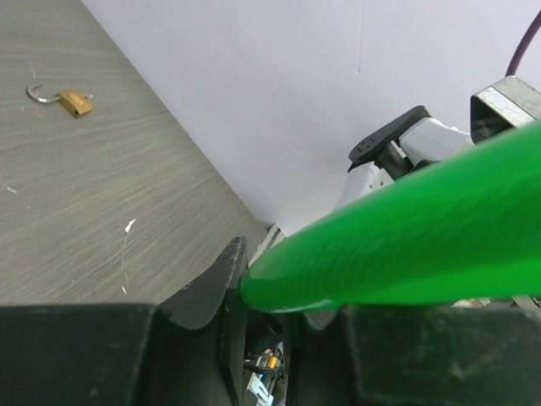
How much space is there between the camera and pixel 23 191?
0.356 m

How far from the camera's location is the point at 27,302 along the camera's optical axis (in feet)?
0.988

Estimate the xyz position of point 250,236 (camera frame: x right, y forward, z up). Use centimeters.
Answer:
(-3.5, 64.8, -5.9)

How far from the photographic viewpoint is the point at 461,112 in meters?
0.607

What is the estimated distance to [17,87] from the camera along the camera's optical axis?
0.426 m

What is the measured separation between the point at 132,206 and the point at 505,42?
0.603 meters

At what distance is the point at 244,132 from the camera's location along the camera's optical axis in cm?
69.8

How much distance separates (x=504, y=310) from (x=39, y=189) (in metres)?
0.425

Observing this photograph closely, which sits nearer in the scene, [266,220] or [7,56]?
[7,56]

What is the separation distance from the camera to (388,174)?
513 millimetres

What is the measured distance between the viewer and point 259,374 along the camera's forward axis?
46.3 cm

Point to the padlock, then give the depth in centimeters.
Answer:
(74, 102), 47.1 centimeters

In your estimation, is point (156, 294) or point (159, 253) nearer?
point (156, 294)

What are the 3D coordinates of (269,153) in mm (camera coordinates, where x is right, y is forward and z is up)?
(-3, 700, 94)

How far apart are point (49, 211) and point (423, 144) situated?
44.0 cm

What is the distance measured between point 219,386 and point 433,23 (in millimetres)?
661

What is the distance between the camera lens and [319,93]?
64.9 cm

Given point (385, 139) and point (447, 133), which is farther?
point (385, 139)
